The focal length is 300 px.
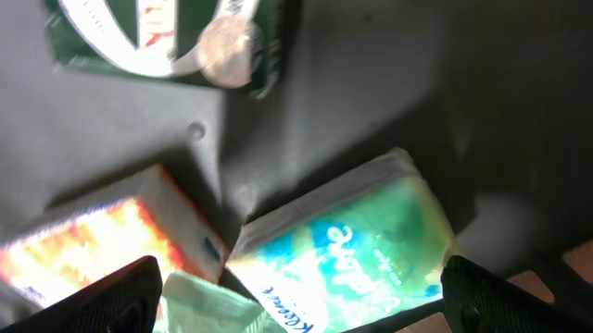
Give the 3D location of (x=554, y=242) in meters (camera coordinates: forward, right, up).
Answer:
(0.121, 0.103, -0.031)

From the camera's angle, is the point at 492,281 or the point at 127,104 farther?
the point at 127,104

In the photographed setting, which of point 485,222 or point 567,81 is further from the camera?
point 485,222

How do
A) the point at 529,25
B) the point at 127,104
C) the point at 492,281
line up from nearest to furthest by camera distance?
the point at 492,281 → the point at 529,25 → the point at 127,104

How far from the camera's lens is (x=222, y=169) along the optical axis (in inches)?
4.79

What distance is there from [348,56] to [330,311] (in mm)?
88

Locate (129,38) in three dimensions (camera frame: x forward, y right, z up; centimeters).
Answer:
(8.4, -4.8, 3.6)

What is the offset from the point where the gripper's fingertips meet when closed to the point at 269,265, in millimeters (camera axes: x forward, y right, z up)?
(7, -9, 0)

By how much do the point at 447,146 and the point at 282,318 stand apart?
0.289 feet

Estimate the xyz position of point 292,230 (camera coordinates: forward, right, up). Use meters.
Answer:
(0.099, -0.002, -0.021)

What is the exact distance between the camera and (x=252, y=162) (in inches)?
4.70

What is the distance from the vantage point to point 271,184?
0.402ft

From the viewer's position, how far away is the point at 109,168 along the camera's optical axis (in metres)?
0.12

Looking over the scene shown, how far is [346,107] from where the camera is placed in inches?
4.25

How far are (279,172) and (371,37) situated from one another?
2.31 inches

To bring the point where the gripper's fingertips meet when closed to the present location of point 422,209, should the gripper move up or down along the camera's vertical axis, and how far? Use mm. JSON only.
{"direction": "up", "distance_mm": 21}

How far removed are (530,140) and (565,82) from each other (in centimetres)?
2.1

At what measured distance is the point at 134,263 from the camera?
88 mm

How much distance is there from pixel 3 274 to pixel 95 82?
0.276 feet

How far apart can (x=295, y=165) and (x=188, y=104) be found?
4.6 cm

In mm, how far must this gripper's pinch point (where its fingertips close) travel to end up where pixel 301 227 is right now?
15

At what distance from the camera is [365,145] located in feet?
0.37

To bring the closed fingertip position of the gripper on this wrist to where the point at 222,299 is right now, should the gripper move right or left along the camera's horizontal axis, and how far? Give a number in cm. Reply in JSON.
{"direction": "left", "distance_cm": 2.9}

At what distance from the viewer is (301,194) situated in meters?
0.12

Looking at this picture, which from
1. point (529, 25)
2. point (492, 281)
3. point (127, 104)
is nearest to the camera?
point (492, 281)

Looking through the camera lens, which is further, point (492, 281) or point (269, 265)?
point (269, 265)

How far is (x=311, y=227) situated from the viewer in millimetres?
96
